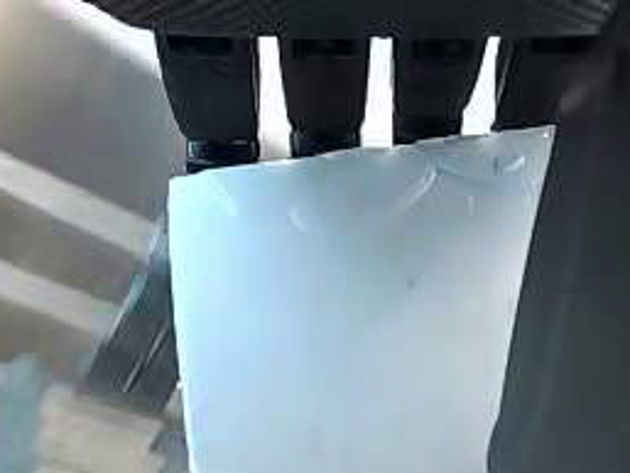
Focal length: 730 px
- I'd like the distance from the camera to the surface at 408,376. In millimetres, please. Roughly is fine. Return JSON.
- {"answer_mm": 91}
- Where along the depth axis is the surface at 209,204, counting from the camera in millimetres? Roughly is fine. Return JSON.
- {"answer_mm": 100}
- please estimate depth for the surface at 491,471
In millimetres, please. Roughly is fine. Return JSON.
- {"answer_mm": 76}
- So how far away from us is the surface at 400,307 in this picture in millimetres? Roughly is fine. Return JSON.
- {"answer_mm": 92}
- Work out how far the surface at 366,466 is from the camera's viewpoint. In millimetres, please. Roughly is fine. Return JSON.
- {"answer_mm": 92}
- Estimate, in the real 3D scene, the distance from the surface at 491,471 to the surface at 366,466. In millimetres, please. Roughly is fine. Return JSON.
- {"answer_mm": 21}
